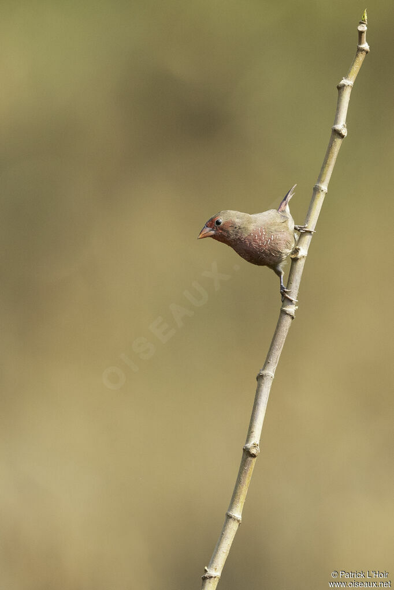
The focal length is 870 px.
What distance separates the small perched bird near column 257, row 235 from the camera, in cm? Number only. 67.6
